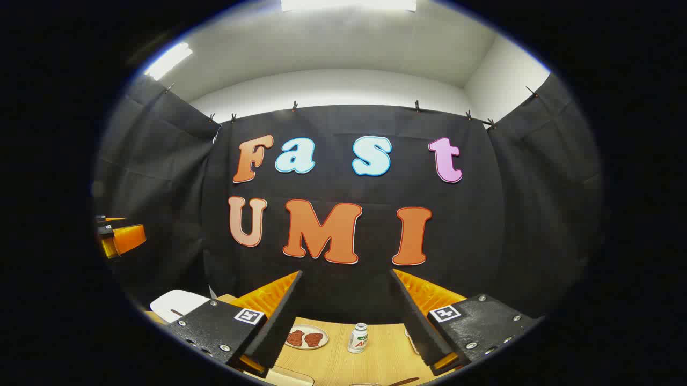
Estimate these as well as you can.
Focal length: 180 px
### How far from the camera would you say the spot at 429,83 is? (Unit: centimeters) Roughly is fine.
140 centimeters from the camera.

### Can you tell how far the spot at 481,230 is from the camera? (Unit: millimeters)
Roughly 649 millimeters from the viewpoint.

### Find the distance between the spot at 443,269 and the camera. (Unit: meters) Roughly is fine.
Its depth is about 0.64 meters.

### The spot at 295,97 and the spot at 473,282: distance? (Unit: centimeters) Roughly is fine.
About 214 centimeters, straight-line.

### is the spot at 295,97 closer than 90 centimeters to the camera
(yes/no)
no

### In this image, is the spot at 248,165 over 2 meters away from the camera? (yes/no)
no

